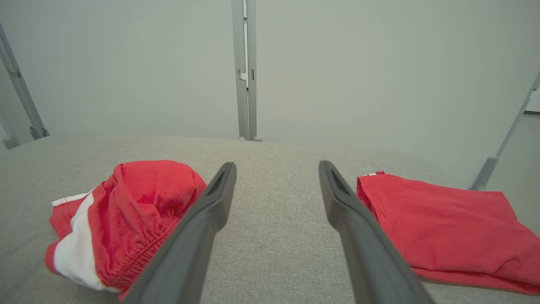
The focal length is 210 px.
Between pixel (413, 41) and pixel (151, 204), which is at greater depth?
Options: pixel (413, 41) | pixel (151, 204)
pixel (413, 41)

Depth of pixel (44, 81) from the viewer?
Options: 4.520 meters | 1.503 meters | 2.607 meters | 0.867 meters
0.867 meters

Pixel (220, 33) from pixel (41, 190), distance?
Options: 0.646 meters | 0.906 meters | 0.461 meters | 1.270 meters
0.646 meters

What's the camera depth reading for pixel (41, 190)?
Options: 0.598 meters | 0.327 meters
0.327 meters

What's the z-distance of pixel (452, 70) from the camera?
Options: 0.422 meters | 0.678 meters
0.678 meters

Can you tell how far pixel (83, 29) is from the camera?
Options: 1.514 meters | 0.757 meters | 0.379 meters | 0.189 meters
0.757 meters

